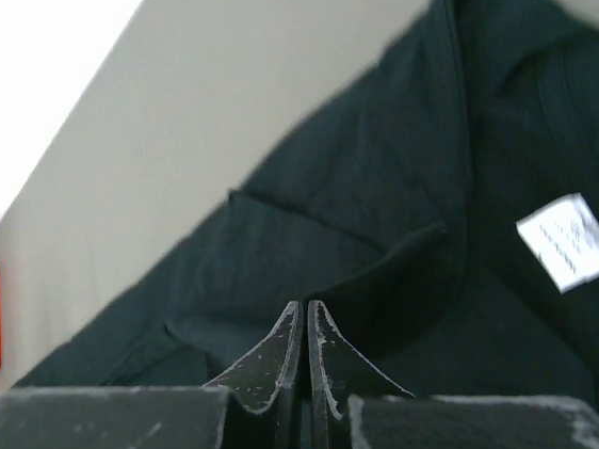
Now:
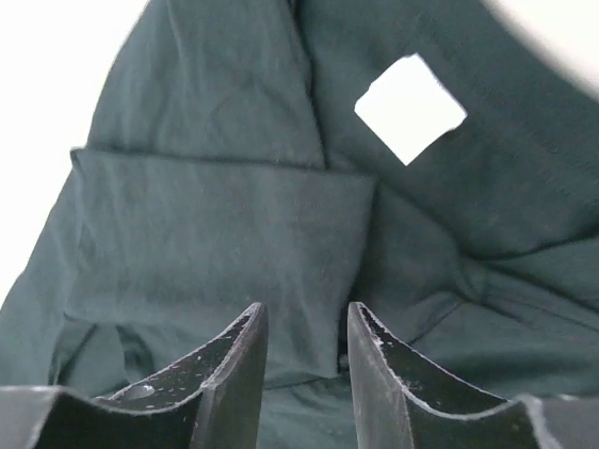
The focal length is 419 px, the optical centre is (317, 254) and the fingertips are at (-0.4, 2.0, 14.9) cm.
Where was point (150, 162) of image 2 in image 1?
[298, 220]
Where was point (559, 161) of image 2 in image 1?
out of view
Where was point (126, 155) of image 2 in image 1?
[276, 208]
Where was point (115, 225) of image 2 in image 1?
[239, 265]
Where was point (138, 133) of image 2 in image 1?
[293, 197]
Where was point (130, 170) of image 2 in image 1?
[276, 221]
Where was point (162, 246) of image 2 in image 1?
[272, 296]
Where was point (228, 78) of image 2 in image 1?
[396, 175]
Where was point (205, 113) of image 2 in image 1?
[365, 198]
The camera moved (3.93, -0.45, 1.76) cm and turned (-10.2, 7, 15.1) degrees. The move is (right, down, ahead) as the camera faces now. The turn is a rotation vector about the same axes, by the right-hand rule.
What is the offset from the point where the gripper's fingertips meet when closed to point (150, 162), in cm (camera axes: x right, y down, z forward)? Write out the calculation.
Match in image 1: (298, 220)
Lens distortion: small
With the camera's turn undone = (298, 220) rotated by (10.2, -7, -15.1) degrees = (227, 156)
Shift in x = 227 − 150 = 77 px
Pixels from centre = 227 − 317 = -90 px
Depth = (focal length × move right − pixels from centre × move ahead) / shift = (419 × 3.93 − (-90) × 1.76) / 77 = (1646.67 − (-158.4)) / 77 = 1805.07 / 77 = 23.4 cm
Right of the camera = (x − centre x) × depth / focal length = (150 − 317) × 23.4 / 419 = -9.3 cm
Down from the camera = (y − centre y) × depth / focal length = (162 − 254) × 23.4 / 419 = -5.1 cm
Offset = (right, down, depth) − fingertips = (-9.3, -5.1, 23.4) − (-0.4, 2.0, 14.9) = (-8.9, -7.1, 8.5) cm
Between the fingers? no
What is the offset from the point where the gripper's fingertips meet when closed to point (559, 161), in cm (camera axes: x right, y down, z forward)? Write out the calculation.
Match in image 1: out of view, so can't triangulate
Depth ≈ 14.1 cm
Right of the camera = (x − centre x) × depth / focal length = (559 − 317) × 14.1 / 419 = 8.1 cm
Down from the camera = (y − centre y) × depth / focal length = (161 − 254) × 14.1 / 419 = -3.1 cm
Offset = (right, down, depth) − fingertips = (8.1, -3.1, 14.1) − (-0.4, 2.0, 14.9) = (8.5, -5.1, -0.8) cm
Between the fingers? no
